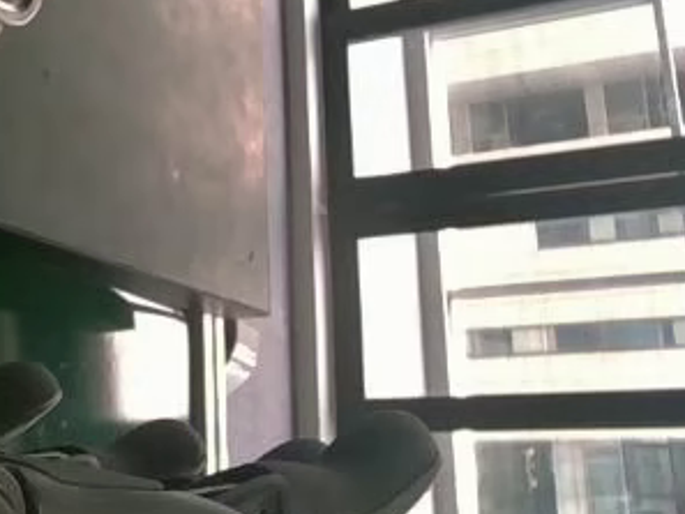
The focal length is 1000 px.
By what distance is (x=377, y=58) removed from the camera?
247.2cm

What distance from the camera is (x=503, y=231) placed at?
7.539ft

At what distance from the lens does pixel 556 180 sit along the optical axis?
7.507ft

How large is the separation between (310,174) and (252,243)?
1.576 m

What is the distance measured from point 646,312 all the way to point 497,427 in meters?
0.388

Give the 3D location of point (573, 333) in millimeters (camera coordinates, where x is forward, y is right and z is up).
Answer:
(2214, 469, -155)

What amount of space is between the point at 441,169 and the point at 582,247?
354mm

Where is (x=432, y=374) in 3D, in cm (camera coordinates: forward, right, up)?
(227.1, 18.5, -25.5)

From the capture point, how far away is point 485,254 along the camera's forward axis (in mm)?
2296

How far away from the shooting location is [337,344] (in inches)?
89.72

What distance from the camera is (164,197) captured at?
49.2 centimetres

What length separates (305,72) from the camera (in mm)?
2264

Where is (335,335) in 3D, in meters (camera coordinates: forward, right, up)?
(2.287, -0.025, -0.174)

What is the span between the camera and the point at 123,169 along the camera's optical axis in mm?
453

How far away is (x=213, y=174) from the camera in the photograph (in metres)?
0.550

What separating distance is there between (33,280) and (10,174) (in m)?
0.082
